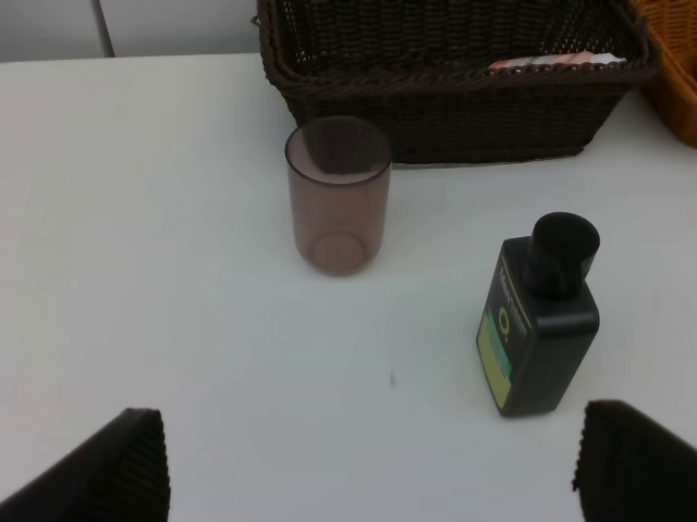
**Question:** Suppose the pump bottle at x=540, y=315 moved straight down the image without any sideways drift. Would it end up in the right half of the frame?
**Answer:** Yes.

**Question:** Suppose a toy car drives from the pump bottle at x=540, y=315 straight to the photo's left side. Does it have to cross the middle of the photo?
**Answer:** Yes.

**Question:** Scanning the photo from top to bottom, do you reach the cup after the pump bottle at x=540, y=315?
**Answer:** No.

